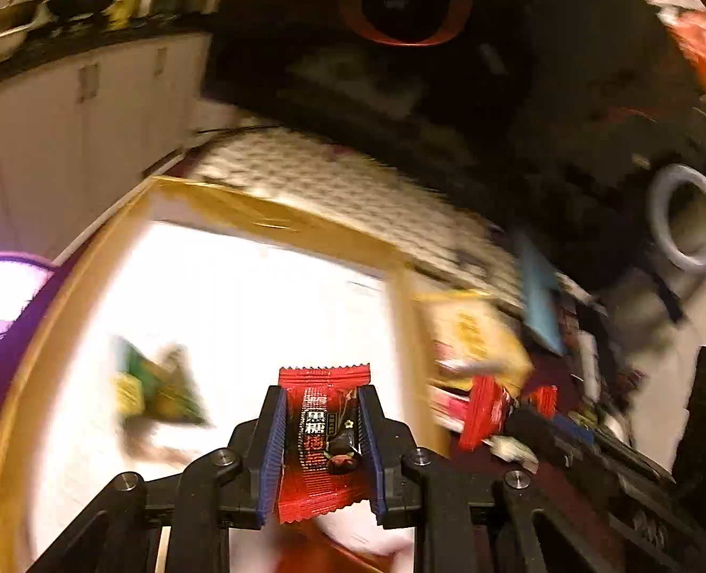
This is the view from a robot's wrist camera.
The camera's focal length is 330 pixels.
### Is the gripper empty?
No, it isn't.

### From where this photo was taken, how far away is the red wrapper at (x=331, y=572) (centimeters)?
11.7 cm, roughly.

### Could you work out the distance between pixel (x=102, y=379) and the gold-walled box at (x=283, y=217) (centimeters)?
Around 18.9 cm.

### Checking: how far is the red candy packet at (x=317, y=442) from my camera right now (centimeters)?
That's 10.7 cm.

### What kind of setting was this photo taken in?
It is a cluttered indoor space with pale cabinets in the background.

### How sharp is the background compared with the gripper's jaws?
The background is blurrier.

